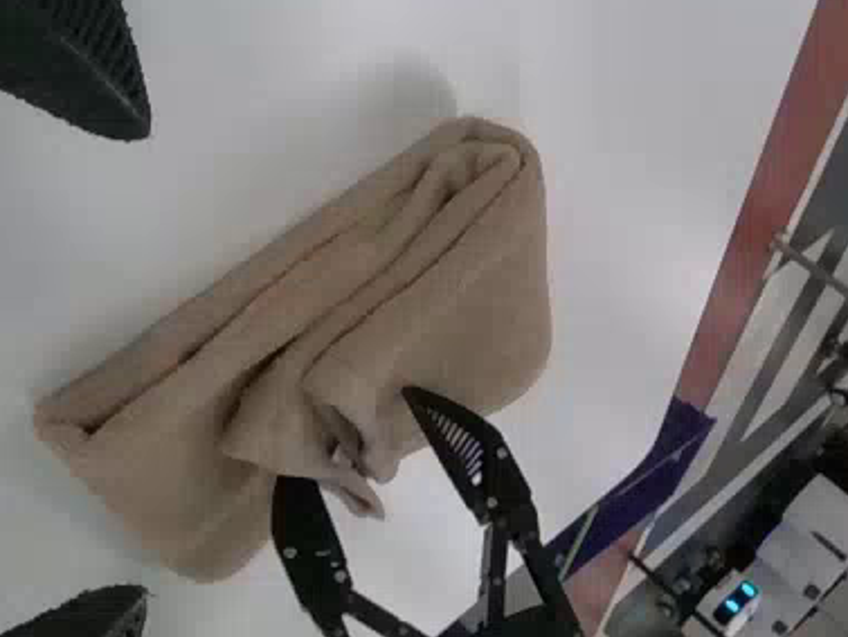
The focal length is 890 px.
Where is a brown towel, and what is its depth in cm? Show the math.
Location: (415, 280)
Endpoints: (122, 519), (543, 227)
Span in pixels = √((543 − 122)² + (519 − 227)²) = 512 px
Physical span ≈ 22.8 cm
Depth = focal length × physical span ÷ span in pixels = 890 × 22.8 ÷ 512 = 39.6 cm
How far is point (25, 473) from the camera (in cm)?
33.9
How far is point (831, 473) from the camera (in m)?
8.731
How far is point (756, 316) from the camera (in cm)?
424.8
